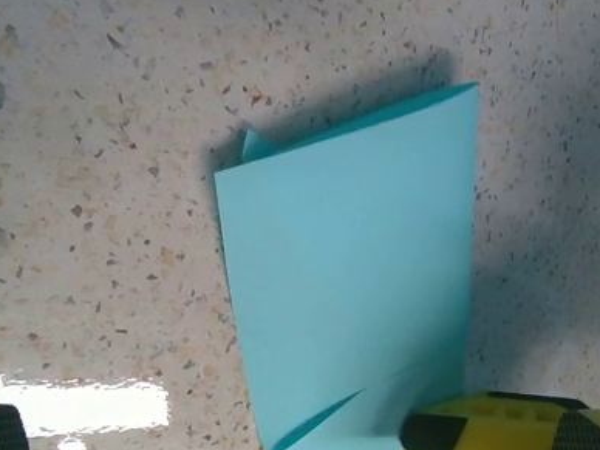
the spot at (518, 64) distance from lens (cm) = 21.9
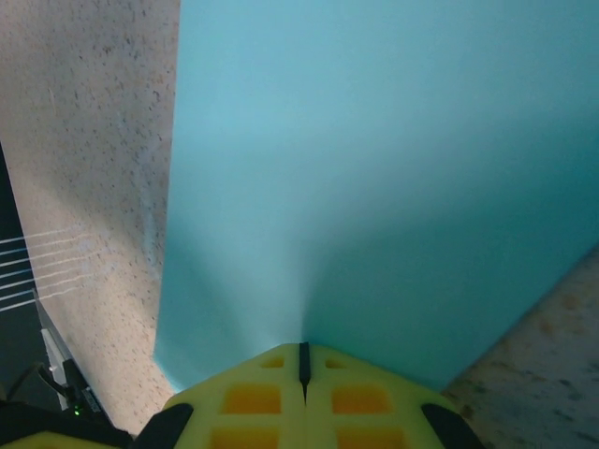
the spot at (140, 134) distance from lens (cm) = 15.6
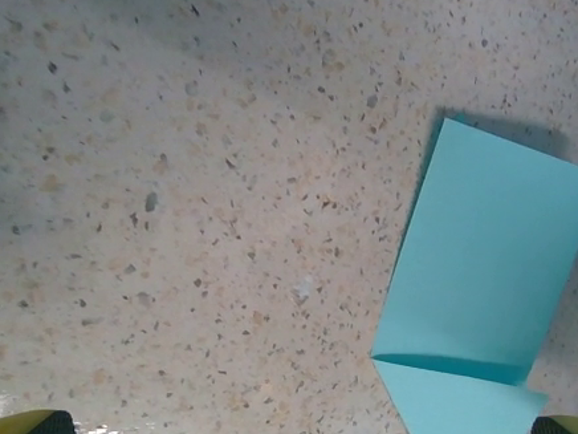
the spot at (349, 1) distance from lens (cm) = 17.1
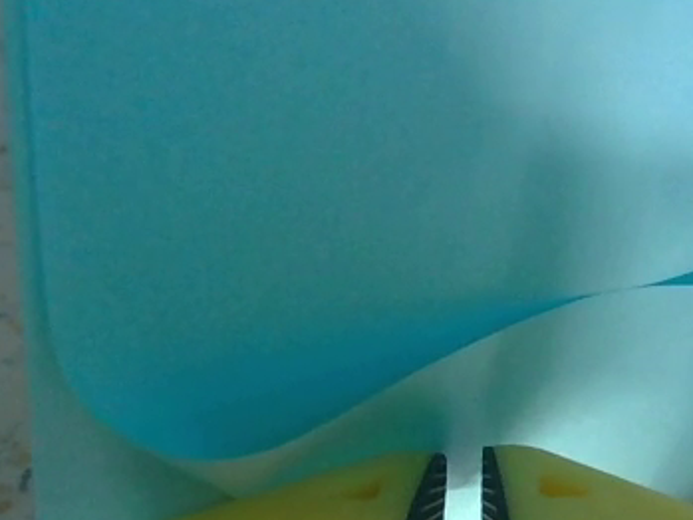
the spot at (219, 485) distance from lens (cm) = 8.0
